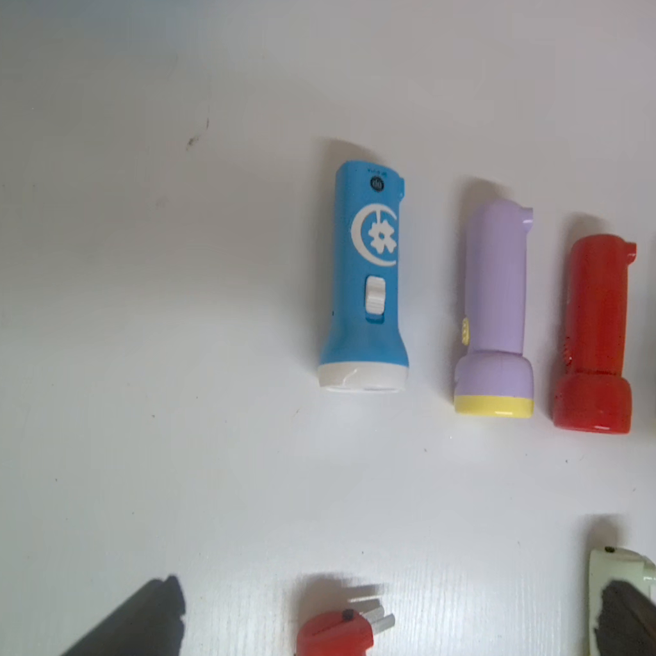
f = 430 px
<question>Looking down the gripper's axis, how far ahead of the tips is the red flashlight located at column 594, row 391?</question>
<answer>Around 166 millimeters.</answer>
<question>hmm, the red flashlight located at column 594, row 391... left of my hand or right?</question>
<answer>Right.</answer>
